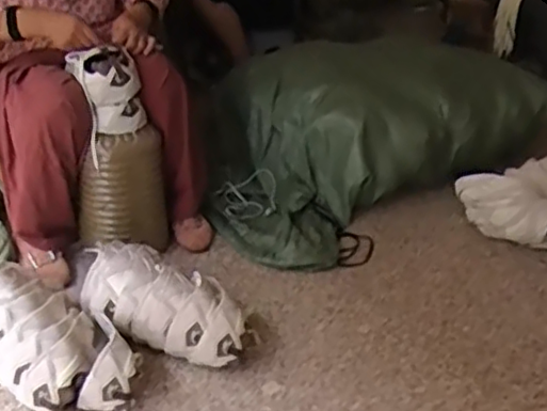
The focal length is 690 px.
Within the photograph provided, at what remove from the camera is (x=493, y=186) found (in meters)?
1.69

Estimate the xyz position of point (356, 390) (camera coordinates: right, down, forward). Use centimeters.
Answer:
(14.9, 33.0, 123.3)

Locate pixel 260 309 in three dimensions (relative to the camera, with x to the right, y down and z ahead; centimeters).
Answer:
(-2.6, 21.2, 141.3)

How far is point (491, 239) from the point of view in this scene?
1678 millimetres

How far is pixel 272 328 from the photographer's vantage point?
1.37 m

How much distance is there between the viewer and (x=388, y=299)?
4.822 feet

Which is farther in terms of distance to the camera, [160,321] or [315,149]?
[315,149]

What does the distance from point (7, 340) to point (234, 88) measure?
3.391ft

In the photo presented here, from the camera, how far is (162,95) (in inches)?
55.63

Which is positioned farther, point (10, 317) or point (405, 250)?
point (405, 250)

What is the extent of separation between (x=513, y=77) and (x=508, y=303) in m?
0.71

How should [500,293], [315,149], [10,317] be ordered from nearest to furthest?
[10,317]
[500,293]
[315,149]

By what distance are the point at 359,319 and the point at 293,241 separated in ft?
0.82

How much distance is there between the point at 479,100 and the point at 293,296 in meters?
0.76

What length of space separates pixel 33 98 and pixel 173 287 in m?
0.46

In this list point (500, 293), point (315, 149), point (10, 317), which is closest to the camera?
point (10, 317)

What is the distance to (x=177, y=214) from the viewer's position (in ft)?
5.29

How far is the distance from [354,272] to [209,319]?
0.44 metres

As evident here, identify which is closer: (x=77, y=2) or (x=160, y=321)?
(x=160, y=321)

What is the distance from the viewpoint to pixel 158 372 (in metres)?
1.26

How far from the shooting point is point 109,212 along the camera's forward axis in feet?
4.91

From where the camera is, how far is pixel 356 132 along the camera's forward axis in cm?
163.8

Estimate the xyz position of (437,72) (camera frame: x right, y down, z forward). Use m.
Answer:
(0.454, -0.368, 1.915)
